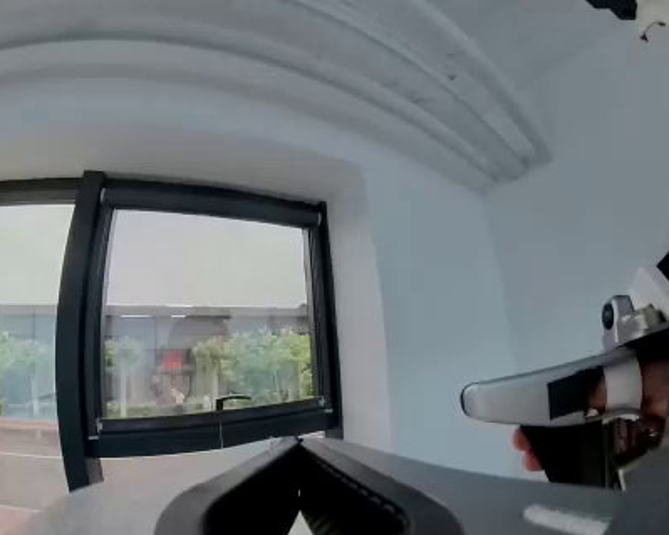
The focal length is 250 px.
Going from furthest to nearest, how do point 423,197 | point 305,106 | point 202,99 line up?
point 423,197 → point 305,106 → point 202,99

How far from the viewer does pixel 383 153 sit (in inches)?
40.34

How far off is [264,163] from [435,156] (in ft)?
2.636

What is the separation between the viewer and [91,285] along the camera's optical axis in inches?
21.73

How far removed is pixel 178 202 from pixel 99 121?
13.96 inches

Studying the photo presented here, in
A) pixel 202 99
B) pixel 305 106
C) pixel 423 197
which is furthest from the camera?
pixel 423 197

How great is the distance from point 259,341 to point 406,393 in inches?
20.83

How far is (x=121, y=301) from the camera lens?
2.077 ft

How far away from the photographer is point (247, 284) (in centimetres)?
88.7

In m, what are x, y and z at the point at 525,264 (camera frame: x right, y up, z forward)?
(1.040, 0.055, 1.266)

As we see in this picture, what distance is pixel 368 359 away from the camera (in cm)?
76.5

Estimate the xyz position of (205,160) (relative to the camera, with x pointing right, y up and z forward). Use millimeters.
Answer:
(-406, 368, 755)

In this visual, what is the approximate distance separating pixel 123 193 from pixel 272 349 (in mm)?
757

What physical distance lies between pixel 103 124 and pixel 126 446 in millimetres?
945

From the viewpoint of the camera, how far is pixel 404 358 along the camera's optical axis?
29.44 inches

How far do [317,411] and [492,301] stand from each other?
1.026 m

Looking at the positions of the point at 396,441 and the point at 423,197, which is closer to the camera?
the point at 396,441

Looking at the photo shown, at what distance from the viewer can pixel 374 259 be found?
807 mm

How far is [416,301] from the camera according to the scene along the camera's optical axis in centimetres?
85.7

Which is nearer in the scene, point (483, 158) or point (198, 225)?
point (198, 225)

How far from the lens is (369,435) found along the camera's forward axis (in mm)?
692

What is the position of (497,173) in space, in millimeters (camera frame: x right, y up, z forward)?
(909, 546, 1336)
